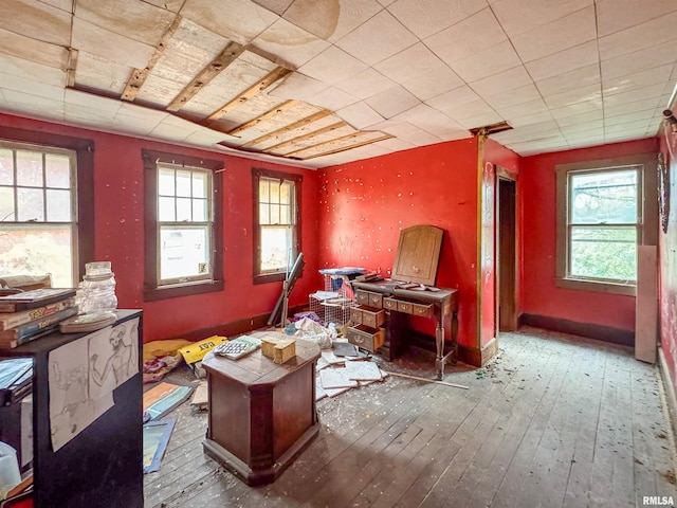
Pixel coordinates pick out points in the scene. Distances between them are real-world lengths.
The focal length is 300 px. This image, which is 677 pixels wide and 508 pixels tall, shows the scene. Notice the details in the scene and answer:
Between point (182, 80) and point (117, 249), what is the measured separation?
6.71 ft

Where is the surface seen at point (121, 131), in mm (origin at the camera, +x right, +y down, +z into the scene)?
(-2291, -1288, 3166)

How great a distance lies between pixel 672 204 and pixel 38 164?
5.55 m

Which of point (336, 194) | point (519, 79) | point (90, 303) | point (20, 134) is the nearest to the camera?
point (90, 303)

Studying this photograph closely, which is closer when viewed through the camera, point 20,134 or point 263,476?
point 263,476

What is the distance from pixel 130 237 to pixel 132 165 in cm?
79

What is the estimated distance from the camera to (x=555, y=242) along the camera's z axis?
164 inches

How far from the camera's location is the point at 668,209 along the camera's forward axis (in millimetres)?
2658

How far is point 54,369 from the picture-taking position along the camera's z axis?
0.96 metres

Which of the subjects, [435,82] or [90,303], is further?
[435,82]

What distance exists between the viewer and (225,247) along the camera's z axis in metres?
4.09

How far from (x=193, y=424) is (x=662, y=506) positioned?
2.94 m

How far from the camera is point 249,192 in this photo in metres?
4.29

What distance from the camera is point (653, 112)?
269 cm

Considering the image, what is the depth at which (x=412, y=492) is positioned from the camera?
170cm

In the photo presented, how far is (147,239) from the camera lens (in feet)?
11.3

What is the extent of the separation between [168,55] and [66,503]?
87.9 inches

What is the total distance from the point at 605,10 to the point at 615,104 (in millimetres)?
1525

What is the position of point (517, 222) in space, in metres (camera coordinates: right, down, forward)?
(2.57, -0.45, 4.31)

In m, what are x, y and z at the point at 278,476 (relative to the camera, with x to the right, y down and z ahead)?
(-0.36, 1.34, 1.80)

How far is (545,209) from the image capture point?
423cm

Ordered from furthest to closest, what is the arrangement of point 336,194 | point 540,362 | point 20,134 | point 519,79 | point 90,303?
1. point 336,194
2. point 540,362
3. point 20,134
4. point 519,79
5. point 90,303

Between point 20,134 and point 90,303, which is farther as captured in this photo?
point 20,134
